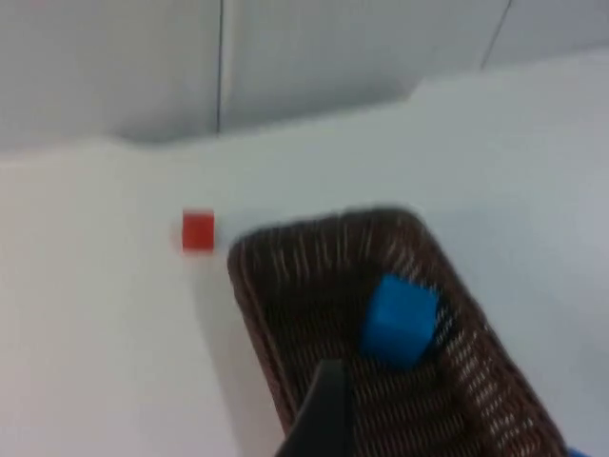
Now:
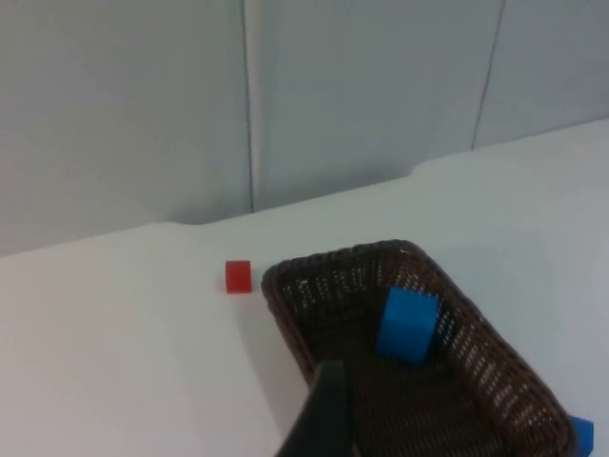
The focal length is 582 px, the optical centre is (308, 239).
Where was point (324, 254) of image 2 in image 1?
[308, 221]
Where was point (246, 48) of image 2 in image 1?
out of view
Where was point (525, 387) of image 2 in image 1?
[531, 422]
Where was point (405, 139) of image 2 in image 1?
[410, 55]
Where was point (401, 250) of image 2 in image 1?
[398, 223]
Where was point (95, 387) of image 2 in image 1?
[13, 375]
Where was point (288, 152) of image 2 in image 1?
[268, 64]
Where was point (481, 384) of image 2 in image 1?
[477, 402]
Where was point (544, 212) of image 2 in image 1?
[556, 166]
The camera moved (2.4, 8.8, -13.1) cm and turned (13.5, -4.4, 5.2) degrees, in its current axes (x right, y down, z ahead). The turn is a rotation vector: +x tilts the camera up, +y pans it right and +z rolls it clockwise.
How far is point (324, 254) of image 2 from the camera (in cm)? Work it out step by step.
Match in image 1: (308, 221)
Lens distortion: small
Without the rotation = (308, 221) rotated by (-13.5, 4.4, -5.2) degrees = (358, 358)
Disparity in y = 358 - 254 = 104 px
Pixels from centre = 358 - 239 = 119 px
Depth = (focal length * move down - pixels from centre * move ahead) / disparity = (582 * 8.8 - 119 * (-13.1)) / 104 = (5121.6 - (-1558.9)) / 104 = 6680.5 / 104 = 64.2 cm
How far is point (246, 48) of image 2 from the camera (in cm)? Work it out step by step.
Match in image 1: out of view, so can't triangulate
Depth by eye: about 70.5 cm
